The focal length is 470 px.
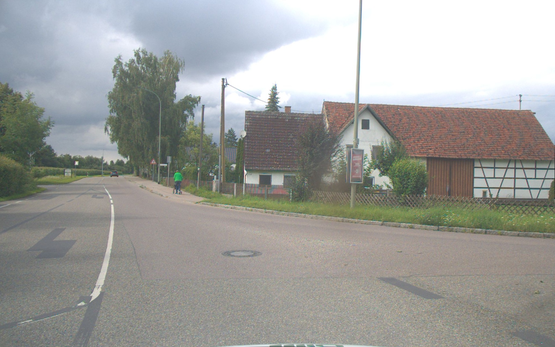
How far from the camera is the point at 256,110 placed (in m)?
43.4

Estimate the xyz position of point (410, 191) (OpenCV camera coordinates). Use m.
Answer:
(5.83, 0.89, 21.22)

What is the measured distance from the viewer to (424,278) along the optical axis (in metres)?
7.01

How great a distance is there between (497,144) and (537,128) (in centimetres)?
538

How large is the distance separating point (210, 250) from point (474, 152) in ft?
120

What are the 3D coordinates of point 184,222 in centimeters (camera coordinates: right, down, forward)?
(-304, 153, 1456)

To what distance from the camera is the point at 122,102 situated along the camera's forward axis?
67.3 meters

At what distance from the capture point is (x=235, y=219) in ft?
50.9

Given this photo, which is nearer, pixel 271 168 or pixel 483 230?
pixel 483 230

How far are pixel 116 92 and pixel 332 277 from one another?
6953 centimetres

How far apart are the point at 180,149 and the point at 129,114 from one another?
9.03 metres

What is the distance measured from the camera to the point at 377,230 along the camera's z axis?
1307 centimetres

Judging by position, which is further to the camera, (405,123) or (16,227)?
(405,123)

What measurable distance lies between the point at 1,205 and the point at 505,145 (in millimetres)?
38960

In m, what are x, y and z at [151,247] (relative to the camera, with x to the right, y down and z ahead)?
(-2.74, 1.52, 9.74)

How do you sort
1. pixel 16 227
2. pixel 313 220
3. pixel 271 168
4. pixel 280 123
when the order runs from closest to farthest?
pixel 16 227 < pixel 313 220 < pixel 271 168 < pixel 280 123

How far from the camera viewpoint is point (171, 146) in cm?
6973

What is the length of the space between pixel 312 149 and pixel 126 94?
158ft

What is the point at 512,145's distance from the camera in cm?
4203

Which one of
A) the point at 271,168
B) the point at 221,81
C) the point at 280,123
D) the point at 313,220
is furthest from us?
the point at 280,123

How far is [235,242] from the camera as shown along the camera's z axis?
10.3m

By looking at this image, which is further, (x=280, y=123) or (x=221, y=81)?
(x=280, y=123)

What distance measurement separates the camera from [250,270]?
7.51 metres
